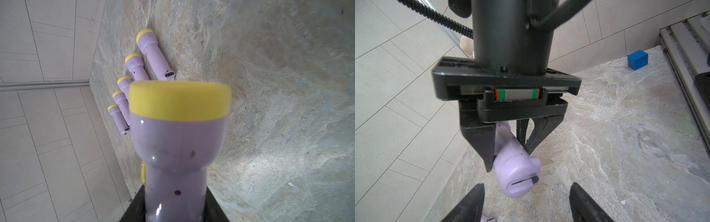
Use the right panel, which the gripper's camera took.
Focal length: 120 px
Let me know how far beyond pixel (x=640, y=120) pixel (x=416, y=84) sits along the viewing direction.
Answer:
around 249 mm
Along the viewing direction, how far away is the purple flashlight at pixel (x=518, y=172)?
Answer:
around 106 mm
What's the distance from my viewpoint to pixel (x=627, y=103)?
Answer:
around 285 mm
Distance of pixel (x=621, y=169) from camera < 100 mm?
Answer:
no
How long would a straight line from pixel (x=416, y=84) to the purple flashlight at pixel (x=518, y=172) be?
Answer:
around 613 mm
For pixel (x=656, y=55) and pixel (x=591, y=161), whose distance to the camera is larger?
Answer:
pixel (x=656, y=55)
How far apart, point to point, are pixel (x=656, y=55) and pixel (x=558, y=163)?
Answer:
around 365 mm
What's the depth of pixel (x=558, y=163) in this frame?
Answer:
around 293 mm
